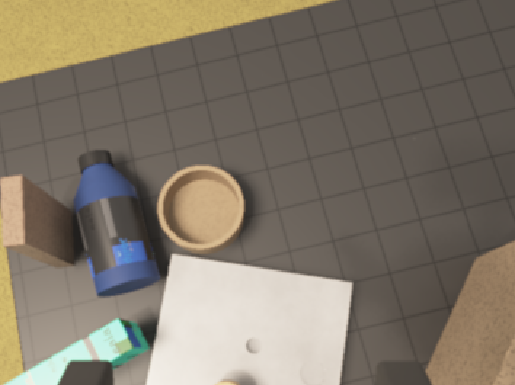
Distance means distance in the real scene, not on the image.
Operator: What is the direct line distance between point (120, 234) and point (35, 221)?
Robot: 0.068 m
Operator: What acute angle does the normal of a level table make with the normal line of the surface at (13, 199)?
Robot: 1°
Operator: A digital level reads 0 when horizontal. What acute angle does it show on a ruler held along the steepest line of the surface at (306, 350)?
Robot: 0°
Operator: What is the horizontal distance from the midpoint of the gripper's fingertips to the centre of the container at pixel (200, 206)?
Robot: 0.142 m
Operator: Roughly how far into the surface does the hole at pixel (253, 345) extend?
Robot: 0.009 m
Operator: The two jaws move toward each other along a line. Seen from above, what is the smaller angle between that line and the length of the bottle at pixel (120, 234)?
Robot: 72°
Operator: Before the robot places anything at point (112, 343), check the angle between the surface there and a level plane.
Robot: 0°
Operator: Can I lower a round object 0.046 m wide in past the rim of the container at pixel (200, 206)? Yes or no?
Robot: Yes
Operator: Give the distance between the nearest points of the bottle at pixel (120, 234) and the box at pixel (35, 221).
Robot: 0.012 m
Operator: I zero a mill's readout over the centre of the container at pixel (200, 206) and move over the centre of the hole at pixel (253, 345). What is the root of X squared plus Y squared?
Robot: 0.127 m
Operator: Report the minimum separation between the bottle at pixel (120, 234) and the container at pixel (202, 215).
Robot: 0.015 m
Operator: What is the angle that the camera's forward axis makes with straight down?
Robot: 16°
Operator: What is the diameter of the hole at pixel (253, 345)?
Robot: 0.014 m
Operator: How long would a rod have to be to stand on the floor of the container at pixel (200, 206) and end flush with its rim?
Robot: 0.027 m
